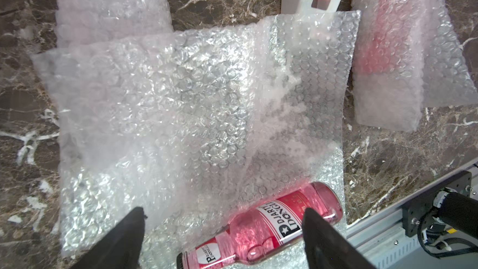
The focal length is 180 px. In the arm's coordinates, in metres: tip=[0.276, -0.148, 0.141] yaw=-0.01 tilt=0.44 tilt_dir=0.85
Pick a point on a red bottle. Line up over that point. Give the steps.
Red bottle: at (265, 227)
Going straight down, the gripper lands at: (190, 142)
Gap right in the image: about 0.074 m
Gap up in the image: about -0.083 m
Image right, in the arm's axes = (cos(yaw), sin(yaw)) = (cos(-0.01), sin(-0.01)) = (1.000, -0.010)
Image up, in the arm's axes = (-sin(yaw), cos(yaw)) = (0.010, 1.000)
Move = gap right * image right + gap up * image up = 0.074 * (1.000, -0.010) + (-0.083) * (0.010, 1.000) = (0.073, -0.084) m
Target = tip + move = (0.276, -0.148) + (0.073, -0.084) = (0.349, -0.232) m
Distance to move = sqrt(0.073^2 + (-0.084)^2) = 0.111 m
Lined up already (within 0.02 m)? 0.111 >= 0.02, so no
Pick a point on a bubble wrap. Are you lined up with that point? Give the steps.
Bubble wrap: at (409, 68)
Going straight down, the gripper lands at: (190, 142)
Gap right in the image: about 0.252 m
Gap up in the image: about 0.081 m
Image right, in the arm's axes = (cos(yaw), sin(yaw)) = (cos(-0.01), sin(-0.01)) = (1.000, -0.010)
Image up, in the arm's axes = (-sin(yaw), cos(yaw)) = (0.010, 1.000)
Move = gap right * image right + gap up * image up = 0.252 * (1.000, -0.010) + 0.081 * (0.010, 1.000) = (0.253, 0.078) m
Target = tip + move = (0.276, -0.148) + (0.253, 0.078) = (0.529, -0.070) m
Distance to move = sqrt(0.253^2 + 0.078^2) = 0.265 m
Lined up (within 0.02 m)? 0.265 >= 0.02, so no
